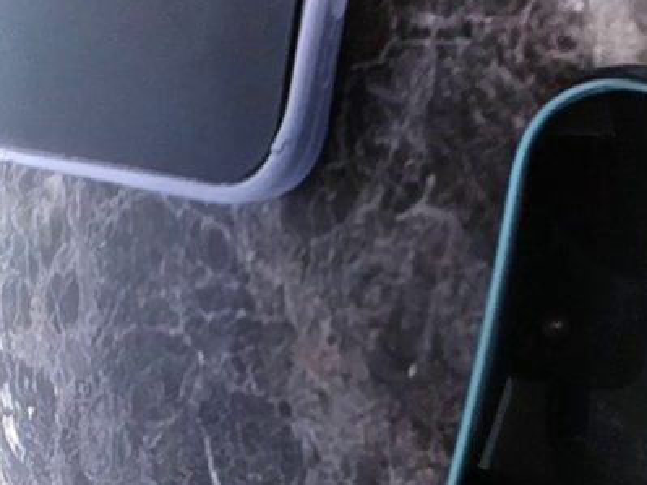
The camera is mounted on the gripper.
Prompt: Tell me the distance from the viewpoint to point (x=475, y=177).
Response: 8.0 centimetres

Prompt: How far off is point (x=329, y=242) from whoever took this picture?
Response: 9.3 centimetres

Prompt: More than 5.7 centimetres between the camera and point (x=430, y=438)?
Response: yep

